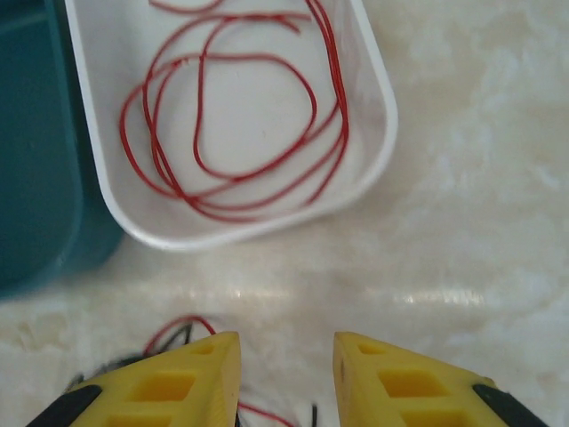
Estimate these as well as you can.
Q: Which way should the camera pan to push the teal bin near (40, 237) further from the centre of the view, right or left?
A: Right.
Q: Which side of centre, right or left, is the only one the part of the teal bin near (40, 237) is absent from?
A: Right.
